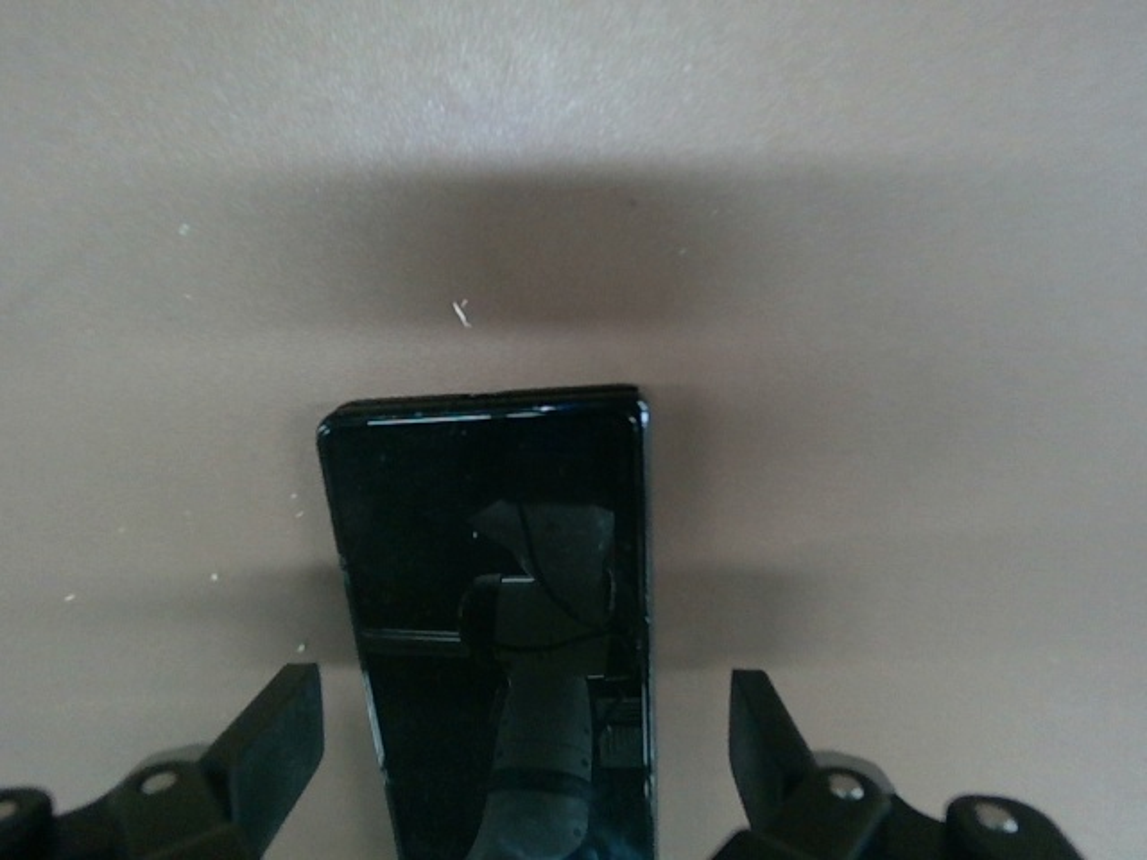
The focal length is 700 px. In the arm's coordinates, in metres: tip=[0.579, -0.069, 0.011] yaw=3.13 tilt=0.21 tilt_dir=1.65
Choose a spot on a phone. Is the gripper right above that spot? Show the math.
Phone: at (493, 608)
Where the gripper would land: (532, 685)
Gap right in the image ≈ -0.008 m
Gap up in the image ≈ 0.021 m
Image right, in the arm's axes = (cos(yaw), sin(yaw)) = (cos(3.13), sin(3.13)) = (-1.000, 0.012)
Image up, in the arm's axes = (-sin(yaw), cos(yaw)) = (-0.012, -1.000)
Move = gap right × image right + gap up × image up = -0.008 × (-1.000, 0.012) + 0.021 × (-0.012, -1.000) = (0.008, -0.021) m
New position = tip + move = (0.579, -0.069) + (0.008, -0.021) = (0.587, -0.090) m
Length of the move = √(0.008² + (-0.021)²) = 0.022 m
Lined up (within 0.02 m)? 0.022 ≥ 0.02, so no
